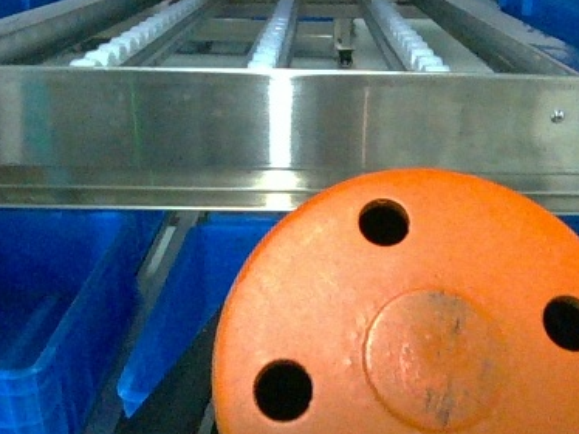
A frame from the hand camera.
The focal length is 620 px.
Q: Which is the more faraway one, the spot at pixel column 536, row 96 or the orange cap near column 435, row 354?
A: spot at pixel column 536, row 96
